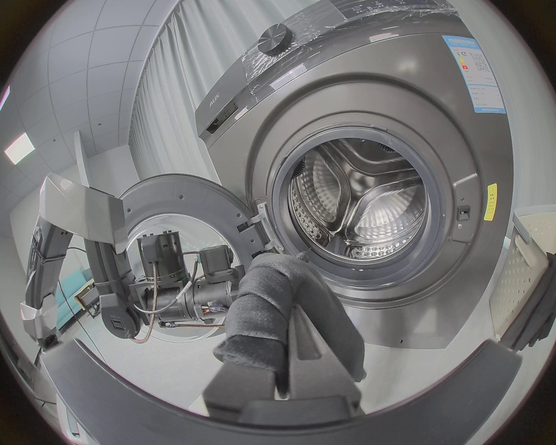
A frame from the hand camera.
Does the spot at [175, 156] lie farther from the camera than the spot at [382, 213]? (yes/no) yes
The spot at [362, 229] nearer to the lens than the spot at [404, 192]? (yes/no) no
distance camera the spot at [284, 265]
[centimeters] about 8.8 centimetres
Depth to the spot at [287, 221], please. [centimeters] about 36.8 centimetres
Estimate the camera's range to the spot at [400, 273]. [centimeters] about 23.3 centimetres
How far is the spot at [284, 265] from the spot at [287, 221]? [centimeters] about 28.2 centimetres
